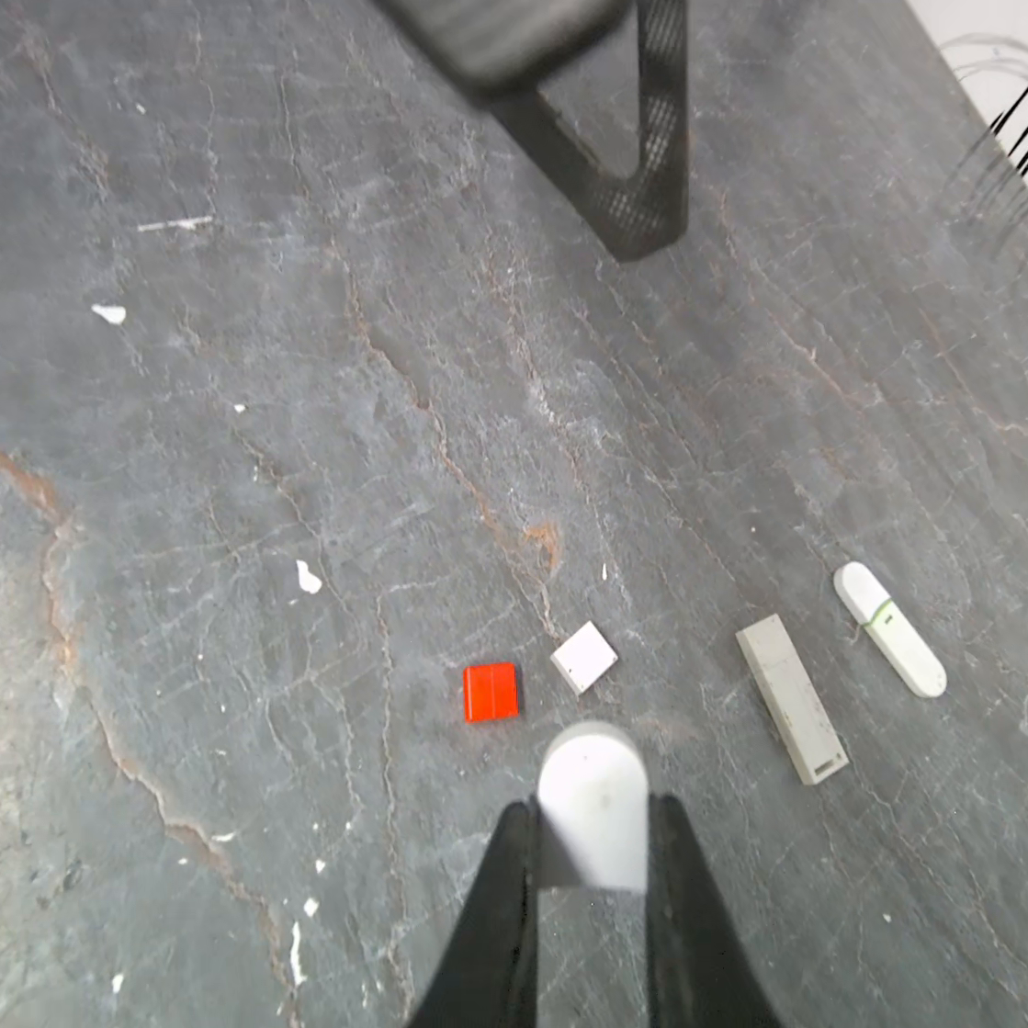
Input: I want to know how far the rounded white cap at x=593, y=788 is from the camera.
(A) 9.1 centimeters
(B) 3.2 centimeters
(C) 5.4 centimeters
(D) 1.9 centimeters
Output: A
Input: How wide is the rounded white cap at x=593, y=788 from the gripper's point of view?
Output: 1.6 centimeters.
